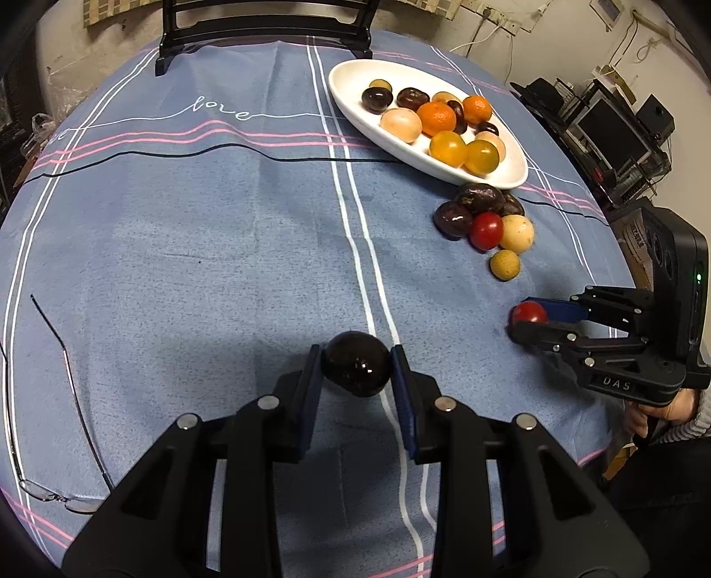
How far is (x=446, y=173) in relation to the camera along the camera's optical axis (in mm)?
205

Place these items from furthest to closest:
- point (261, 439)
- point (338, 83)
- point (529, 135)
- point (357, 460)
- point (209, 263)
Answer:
point (529, 135) > point (338, 83) > point (209, 263) > point (357, 460) > point (261, 439)

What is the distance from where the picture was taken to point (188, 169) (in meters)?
0.172

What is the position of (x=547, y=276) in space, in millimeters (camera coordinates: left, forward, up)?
(-194, 226, 5)

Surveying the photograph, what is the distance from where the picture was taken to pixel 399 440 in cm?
13.3

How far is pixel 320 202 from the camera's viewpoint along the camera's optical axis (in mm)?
196

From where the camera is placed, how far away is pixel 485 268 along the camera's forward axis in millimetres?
211

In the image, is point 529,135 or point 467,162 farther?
point 529,135

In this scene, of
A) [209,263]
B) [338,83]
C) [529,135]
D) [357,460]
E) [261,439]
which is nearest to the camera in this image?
[261,439]

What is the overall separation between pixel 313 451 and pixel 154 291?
0.129 m

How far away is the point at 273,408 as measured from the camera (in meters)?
0.076

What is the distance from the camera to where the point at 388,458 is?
12.7 centimetres

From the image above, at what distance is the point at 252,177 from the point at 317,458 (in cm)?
18.9

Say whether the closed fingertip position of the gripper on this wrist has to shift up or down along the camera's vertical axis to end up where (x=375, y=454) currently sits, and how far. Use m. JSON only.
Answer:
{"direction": "down", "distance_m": 0.059}

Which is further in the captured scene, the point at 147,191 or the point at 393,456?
the point at 147,191

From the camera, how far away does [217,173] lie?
0.578 ft

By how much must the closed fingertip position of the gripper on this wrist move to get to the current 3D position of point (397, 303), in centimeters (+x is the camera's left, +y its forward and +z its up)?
(-2.7, 4.2, 2.1)

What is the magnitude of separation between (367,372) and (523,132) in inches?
19.93

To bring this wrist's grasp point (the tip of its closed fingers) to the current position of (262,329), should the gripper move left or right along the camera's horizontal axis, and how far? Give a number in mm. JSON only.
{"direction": "left", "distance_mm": 51}

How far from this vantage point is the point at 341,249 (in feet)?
0.592

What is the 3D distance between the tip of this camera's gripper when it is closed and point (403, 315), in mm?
52

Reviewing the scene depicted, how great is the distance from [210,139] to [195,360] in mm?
178

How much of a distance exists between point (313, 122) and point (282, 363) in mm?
223

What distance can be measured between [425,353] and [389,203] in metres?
0.122

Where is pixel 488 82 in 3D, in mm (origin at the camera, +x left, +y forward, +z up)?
(-310, 451, 462)

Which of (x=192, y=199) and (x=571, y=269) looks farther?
(x=571, y=269)

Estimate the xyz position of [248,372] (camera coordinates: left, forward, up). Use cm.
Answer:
(5.7, 13.1, -4.8)
